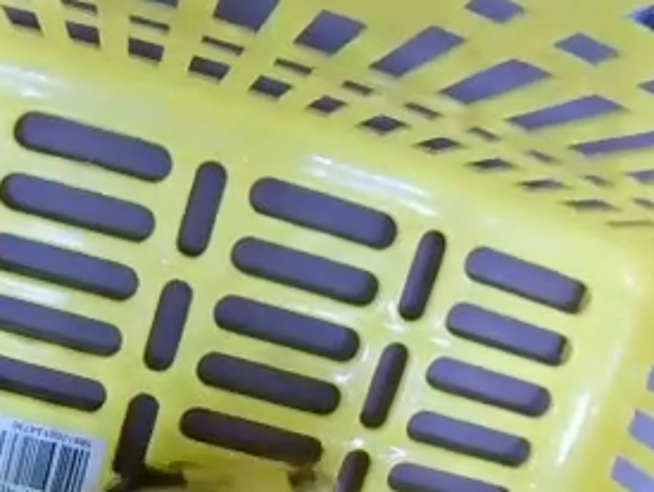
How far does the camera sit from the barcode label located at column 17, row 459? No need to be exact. 19 centimetres.
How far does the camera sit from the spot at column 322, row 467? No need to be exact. 20 centimetres.
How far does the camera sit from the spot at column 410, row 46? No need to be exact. 12 centimetres.
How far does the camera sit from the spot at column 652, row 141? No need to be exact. 12 centimetres.
